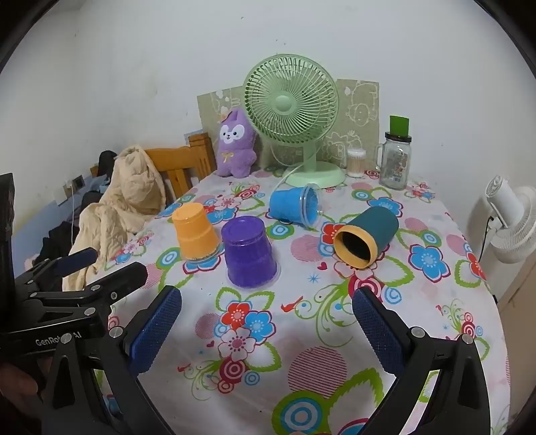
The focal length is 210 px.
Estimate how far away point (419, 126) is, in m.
0.44
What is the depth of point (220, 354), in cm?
19.2
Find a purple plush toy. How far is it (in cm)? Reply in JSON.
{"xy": [235, 157], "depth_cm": 58.9}
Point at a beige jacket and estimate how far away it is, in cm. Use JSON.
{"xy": [134, 195], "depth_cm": 66.1}
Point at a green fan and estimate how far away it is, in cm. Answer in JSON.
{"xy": [291, 97], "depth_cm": 35.1}
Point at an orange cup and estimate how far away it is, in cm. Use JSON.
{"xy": [198, 239], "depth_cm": 30.2}
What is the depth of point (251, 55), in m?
0.48
